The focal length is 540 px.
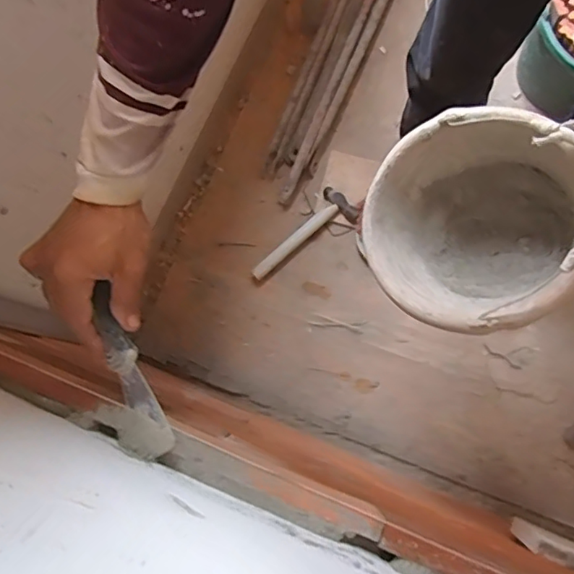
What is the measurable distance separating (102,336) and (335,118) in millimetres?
850

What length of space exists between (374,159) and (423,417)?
0.55 meters

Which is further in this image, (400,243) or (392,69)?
(392,69)

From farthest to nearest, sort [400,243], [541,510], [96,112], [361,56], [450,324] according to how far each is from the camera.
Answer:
[361,56] > [541,510] > [400,243] > [450,324] > [96,112]

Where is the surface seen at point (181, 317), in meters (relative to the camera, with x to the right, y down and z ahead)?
(-0.211, 0.057, 1.090)

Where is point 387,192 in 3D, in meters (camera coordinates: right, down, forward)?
(0.124, -0.118, 0.660)

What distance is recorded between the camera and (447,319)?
614mm

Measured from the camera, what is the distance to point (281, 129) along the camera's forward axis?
118.0cm

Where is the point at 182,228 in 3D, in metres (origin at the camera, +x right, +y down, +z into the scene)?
(-0.219, -0.127, 1.135)

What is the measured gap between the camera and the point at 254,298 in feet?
3.67

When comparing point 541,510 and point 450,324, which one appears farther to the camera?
point 541,510

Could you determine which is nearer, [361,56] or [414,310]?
[414,310]

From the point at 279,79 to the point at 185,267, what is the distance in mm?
480

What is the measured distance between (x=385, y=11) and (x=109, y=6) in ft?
3.29

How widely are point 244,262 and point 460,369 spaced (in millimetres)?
491

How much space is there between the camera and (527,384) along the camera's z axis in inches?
42.77

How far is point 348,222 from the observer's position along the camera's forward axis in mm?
1147

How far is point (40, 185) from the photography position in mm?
642

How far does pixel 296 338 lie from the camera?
1.10 meters

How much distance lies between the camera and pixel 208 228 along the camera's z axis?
1139 millimetres

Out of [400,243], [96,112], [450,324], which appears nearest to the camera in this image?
[96,112]

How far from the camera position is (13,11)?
1.613 feet

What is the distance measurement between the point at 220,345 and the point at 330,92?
1.948 ft
